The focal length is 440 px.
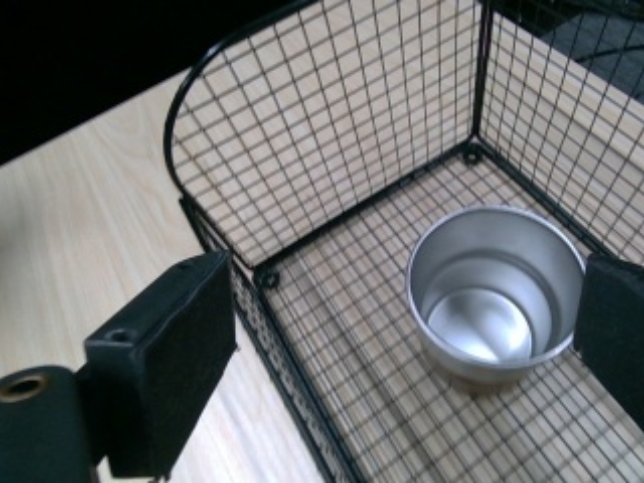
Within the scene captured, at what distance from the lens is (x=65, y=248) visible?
14.80 inches

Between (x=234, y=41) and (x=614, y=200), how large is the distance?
0.264 m

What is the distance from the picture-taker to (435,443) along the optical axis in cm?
24.1

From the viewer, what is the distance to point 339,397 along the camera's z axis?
264 mm

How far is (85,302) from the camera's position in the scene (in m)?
0.344

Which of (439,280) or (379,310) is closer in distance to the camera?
(439,280)

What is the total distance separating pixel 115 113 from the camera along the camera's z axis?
1.483 feet

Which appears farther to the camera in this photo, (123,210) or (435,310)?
(123,210)

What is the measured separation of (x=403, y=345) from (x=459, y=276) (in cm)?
5.6

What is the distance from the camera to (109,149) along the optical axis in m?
0.426

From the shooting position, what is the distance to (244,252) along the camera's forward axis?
31.6cm

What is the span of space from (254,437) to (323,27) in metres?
0.392

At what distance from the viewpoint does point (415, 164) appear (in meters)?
0.341

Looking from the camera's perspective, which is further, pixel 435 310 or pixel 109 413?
pixel 435 310

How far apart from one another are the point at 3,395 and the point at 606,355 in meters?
0.099

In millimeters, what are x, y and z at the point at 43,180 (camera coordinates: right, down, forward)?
(-254, -56, 424)

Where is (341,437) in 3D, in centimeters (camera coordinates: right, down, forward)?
(1.1, 11.3, 25.1)
